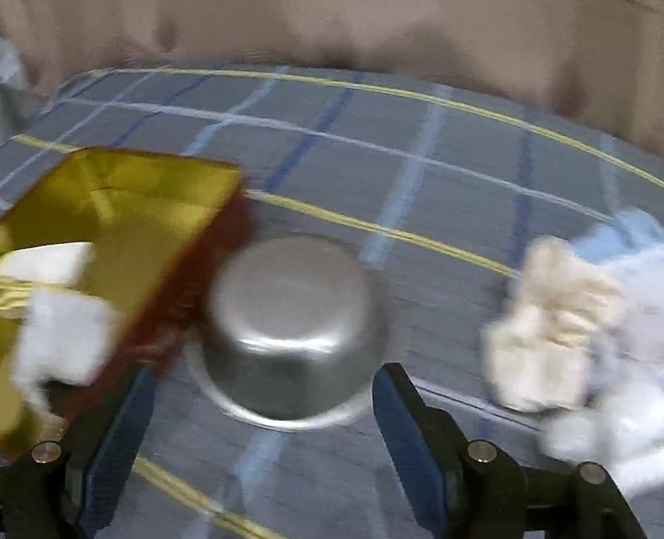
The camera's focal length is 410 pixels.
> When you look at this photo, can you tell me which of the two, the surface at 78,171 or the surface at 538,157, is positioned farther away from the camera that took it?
the surface at 538,157
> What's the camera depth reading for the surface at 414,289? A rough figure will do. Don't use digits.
twenty-seven centimetres
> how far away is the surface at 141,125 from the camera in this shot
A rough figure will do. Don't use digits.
forty-two centimetres
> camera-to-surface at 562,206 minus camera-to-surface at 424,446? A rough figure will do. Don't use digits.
twenty-five centimetres
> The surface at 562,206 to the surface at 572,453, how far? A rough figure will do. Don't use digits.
twenty-three centimetres
